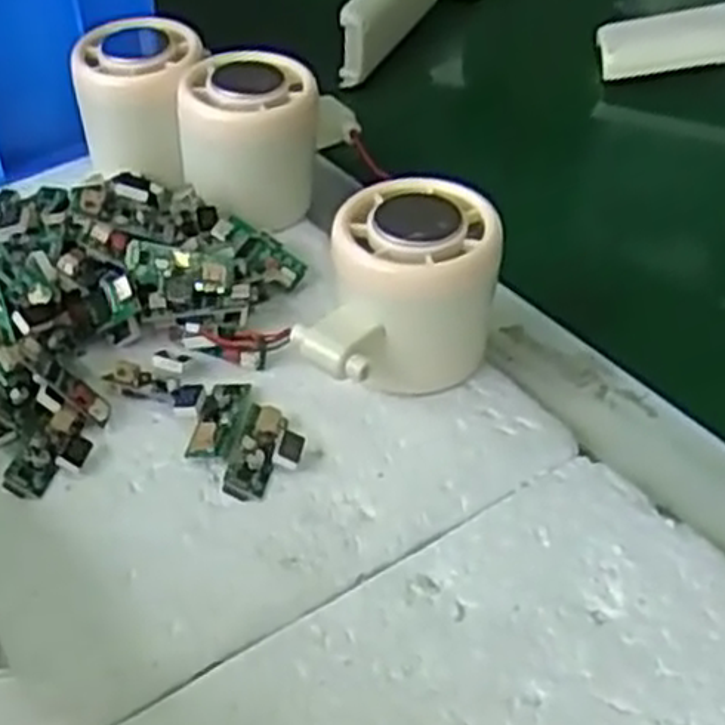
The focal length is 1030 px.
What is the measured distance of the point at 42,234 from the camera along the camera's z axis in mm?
390

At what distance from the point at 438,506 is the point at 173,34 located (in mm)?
241

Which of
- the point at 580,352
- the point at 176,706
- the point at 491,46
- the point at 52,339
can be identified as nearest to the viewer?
the point at 176,706

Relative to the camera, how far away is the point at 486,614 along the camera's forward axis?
11.98 inches

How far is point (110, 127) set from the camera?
44.6 cm

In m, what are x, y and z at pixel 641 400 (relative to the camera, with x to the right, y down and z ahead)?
(0.101, 0.015, 0.389)

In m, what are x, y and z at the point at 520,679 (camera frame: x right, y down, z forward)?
(0.044, 0.090, 0.287)

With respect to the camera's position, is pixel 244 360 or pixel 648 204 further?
pixel 648 204

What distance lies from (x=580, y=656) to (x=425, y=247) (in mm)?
136

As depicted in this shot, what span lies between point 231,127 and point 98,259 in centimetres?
7.5

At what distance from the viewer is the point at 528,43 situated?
1041mm

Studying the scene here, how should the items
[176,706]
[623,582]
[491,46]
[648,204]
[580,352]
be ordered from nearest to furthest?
[176,706], [623,582], [580,352], [491,46], [648,204]

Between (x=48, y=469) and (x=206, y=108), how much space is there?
0.526 feet

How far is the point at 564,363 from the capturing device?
40.5 cm

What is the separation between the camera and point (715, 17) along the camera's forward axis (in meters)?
0.566

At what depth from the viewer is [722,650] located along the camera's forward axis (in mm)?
294

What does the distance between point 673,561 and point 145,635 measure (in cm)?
16.2

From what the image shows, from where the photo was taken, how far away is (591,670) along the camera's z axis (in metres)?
0.291

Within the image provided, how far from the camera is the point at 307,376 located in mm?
379

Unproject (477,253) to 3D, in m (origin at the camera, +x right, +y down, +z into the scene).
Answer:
(0.036, -0.033, 0.341)

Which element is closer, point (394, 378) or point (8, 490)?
point (8, 490)

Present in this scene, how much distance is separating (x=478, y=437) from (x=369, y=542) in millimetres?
58

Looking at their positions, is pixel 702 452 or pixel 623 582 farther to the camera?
pixel 702 452
